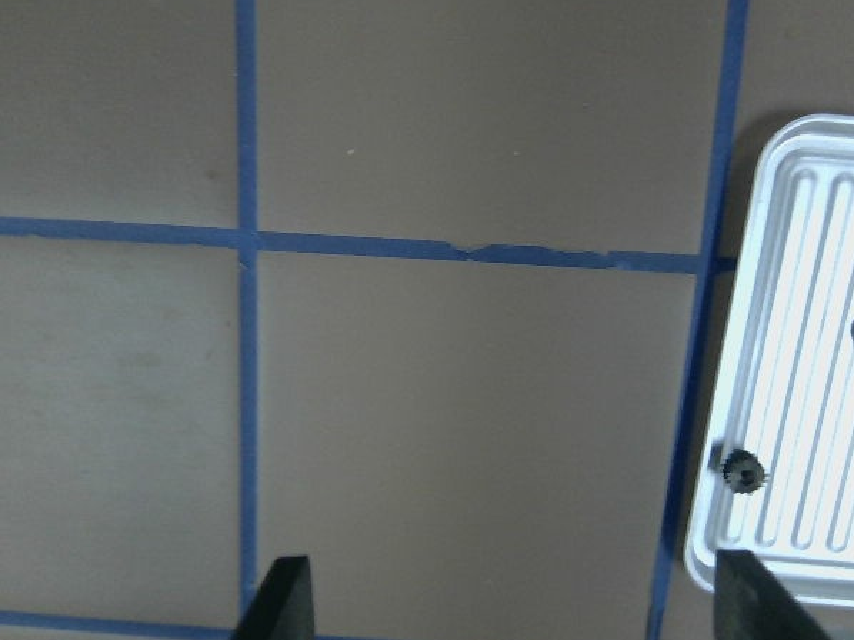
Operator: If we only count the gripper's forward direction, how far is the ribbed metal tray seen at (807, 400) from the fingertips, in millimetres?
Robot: Around 201 mm forward.
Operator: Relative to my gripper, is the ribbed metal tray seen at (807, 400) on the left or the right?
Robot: Right.
